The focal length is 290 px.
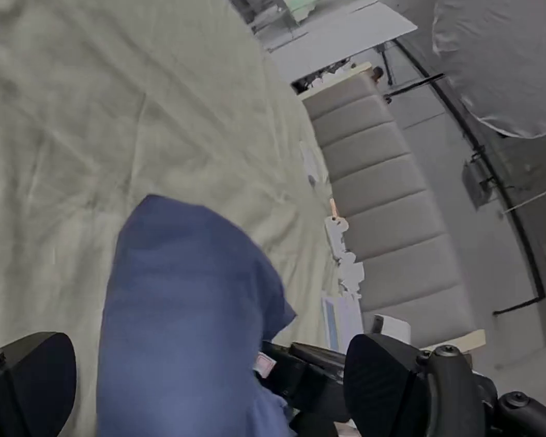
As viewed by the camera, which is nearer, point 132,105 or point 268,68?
point 132,105

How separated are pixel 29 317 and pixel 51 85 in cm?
13.4

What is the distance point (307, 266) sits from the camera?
0.522 meters

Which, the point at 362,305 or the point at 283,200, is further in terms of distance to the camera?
the point at 362,305

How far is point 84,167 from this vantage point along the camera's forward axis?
142mm

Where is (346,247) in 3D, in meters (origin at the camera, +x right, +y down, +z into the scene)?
(0.248, 0.097, 0.972)

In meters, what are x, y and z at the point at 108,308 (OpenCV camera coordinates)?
(-0.082, 0.048, 0.130)

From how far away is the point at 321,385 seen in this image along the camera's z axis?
0.669 feet

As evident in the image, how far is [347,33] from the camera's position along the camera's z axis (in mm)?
2737

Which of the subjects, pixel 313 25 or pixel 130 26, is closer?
pixel 130 26

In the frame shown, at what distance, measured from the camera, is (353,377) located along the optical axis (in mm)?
99

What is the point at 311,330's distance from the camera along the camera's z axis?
44.2 cm

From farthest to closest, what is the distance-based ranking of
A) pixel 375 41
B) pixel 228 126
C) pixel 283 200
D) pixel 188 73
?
1. pixel 375 41
2. pixel 283 200
3. pixel 228 126
4. pixel 188 73

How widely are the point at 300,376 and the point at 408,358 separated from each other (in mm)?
163

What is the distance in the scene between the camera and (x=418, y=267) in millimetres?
852

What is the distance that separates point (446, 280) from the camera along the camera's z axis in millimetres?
806

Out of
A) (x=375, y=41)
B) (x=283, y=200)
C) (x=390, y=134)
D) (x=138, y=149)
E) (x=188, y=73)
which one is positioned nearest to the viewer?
(x=138, y=149)

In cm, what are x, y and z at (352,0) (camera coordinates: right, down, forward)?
(118.9, -276.3, 309.2)

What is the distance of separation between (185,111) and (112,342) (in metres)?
0.234

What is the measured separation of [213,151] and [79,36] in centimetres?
18.4

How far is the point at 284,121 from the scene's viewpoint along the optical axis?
29.62 inches

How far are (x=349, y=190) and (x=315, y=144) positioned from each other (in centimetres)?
23.3

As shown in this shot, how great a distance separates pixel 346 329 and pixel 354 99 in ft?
2.988
